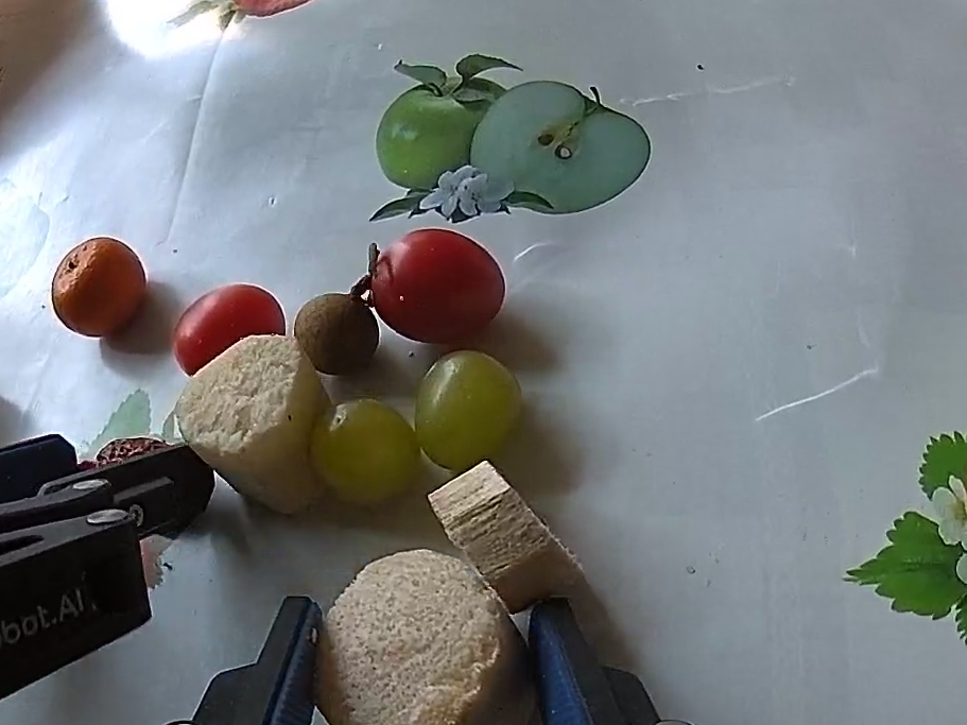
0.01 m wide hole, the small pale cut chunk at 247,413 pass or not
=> no
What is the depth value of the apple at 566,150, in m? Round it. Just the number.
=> 0.19
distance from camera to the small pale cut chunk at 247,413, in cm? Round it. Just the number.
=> 14
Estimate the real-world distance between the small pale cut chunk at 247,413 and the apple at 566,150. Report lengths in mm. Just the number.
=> 131
